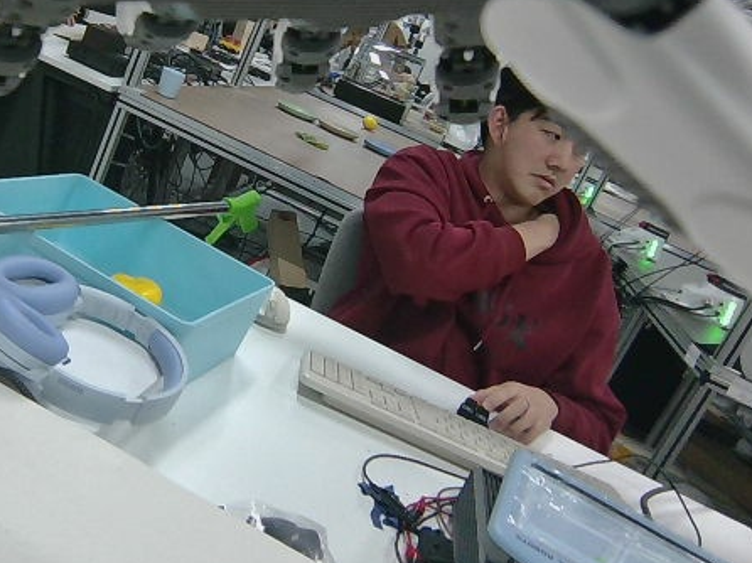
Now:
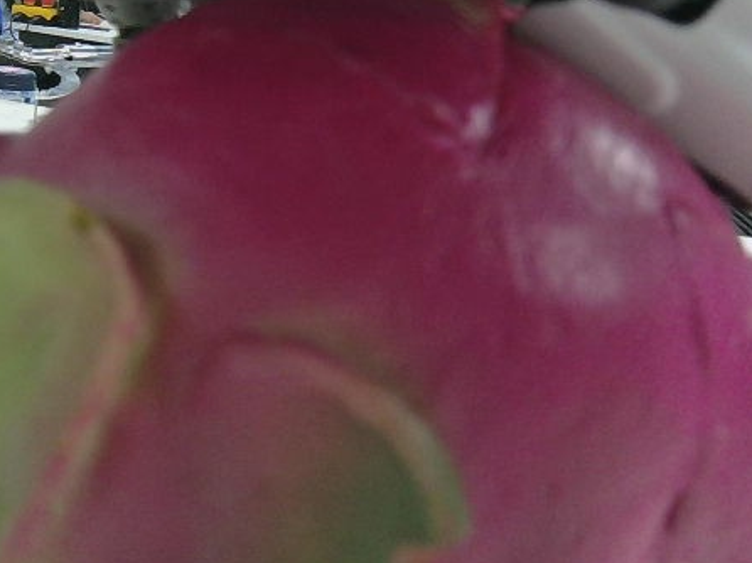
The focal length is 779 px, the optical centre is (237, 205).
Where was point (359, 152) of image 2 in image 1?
out of view
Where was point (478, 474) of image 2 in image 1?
out of view
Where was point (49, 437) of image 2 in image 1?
out of view
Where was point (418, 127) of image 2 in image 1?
out of view
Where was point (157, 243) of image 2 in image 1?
out of view
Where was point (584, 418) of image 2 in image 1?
out of view
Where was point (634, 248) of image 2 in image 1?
out of view
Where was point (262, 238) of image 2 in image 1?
out of view
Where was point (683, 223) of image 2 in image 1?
out of view
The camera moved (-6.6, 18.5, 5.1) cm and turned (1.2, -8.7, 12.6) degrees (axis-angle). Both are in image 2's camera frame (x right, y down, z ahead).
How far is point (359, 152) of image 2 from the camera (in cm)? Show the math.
Match in image 1: out of view, so can't triangulate
Depth ≈ 6.2 cm
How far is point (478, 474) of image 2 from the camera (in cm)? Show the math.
Match in image 1: out of view, so can't triangulate
Depth ≈ 6.0 cm
